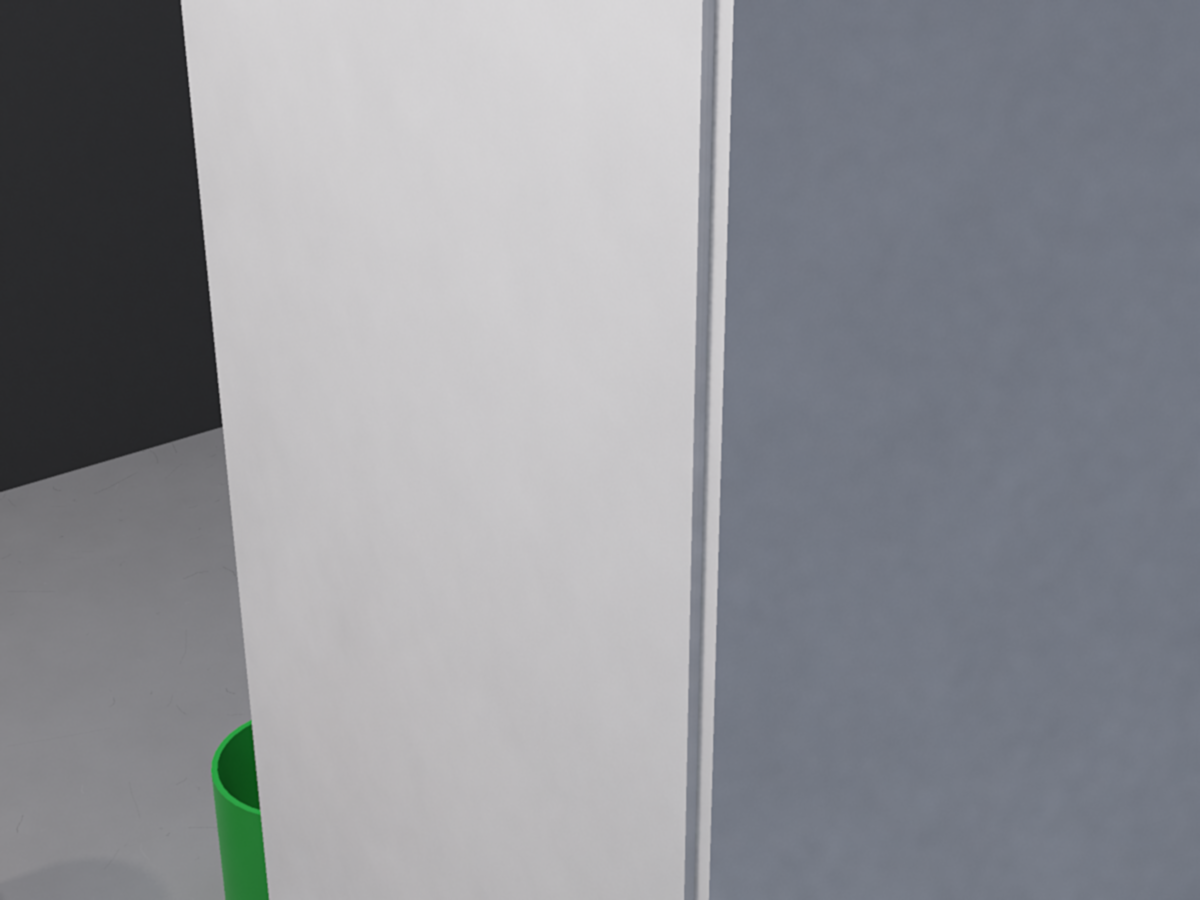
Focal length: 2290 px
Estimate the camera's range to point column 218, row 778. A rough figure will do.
1135 millimetres.

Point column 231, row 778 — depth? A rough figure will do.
1172 millimetres.

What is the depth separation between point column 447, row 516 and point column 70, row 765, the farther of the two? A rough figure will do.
537 millimetres.

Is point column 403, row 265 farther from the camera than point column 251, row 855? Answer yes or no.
No.

